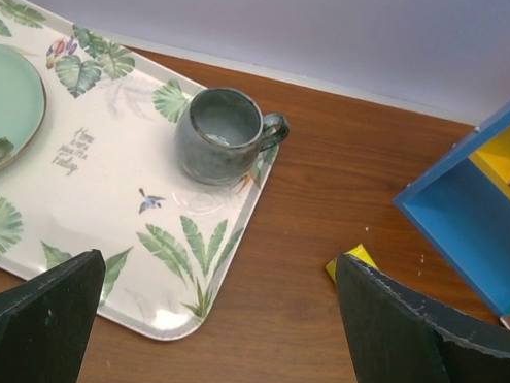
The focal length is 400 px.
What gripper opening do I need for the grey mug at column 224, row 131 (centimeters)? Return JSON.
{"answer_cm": 10.6}
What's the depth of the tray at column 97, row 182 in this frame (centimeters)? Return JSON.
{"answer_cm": 44.5}
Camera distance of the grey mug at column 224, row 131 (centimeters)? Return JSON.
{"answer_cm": 45.9}
